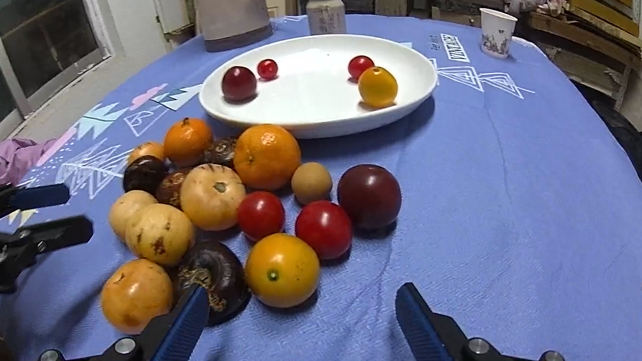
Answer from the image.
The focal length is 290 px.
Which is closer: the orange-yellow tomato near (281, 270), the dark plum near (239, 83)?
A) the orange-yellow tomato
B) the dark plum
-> A) the orange-yellow tomato
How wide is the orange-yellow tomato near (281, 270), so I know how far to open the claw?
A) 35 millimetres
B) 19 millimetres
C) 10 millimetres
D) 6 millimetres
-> A) 35 millimetres
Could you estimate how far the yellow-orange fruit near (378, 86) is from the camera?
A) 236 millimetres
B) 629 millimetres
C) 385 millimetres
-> A) 236 millimetres
